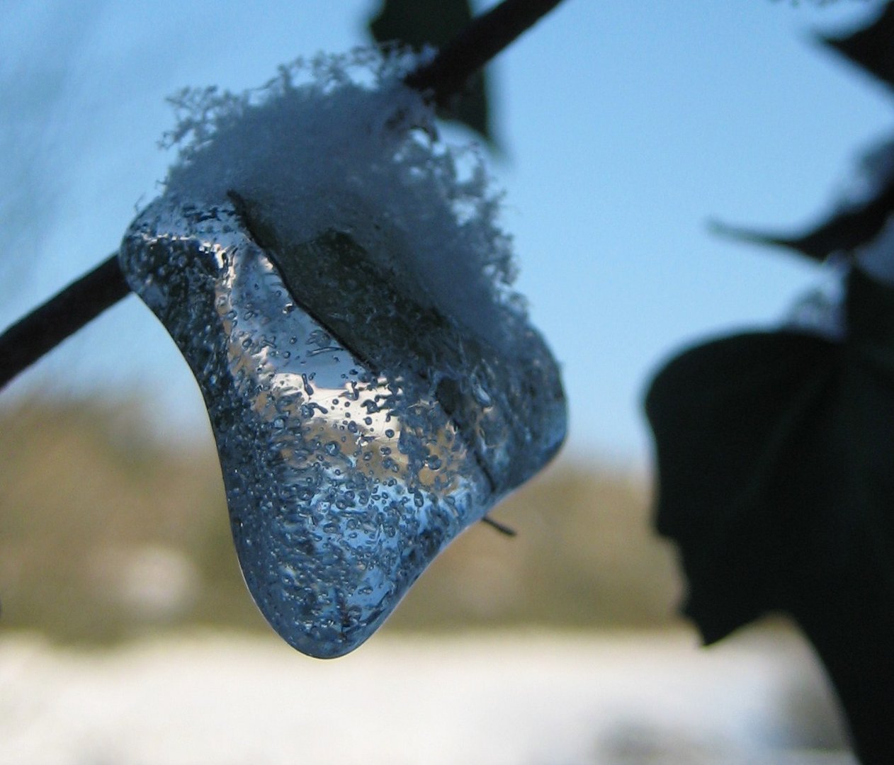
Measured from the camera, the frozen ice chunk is 11 cm away.
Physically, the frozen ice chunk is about 5 cm in length.
